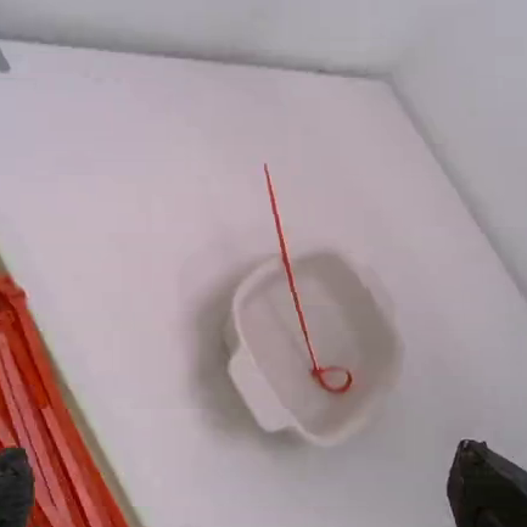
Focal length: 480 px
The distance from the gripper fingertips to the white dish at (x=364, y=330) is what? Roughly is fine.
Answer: 39 cm
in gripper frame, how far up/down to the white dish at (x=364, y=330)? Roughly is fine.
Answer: down by 16 cm
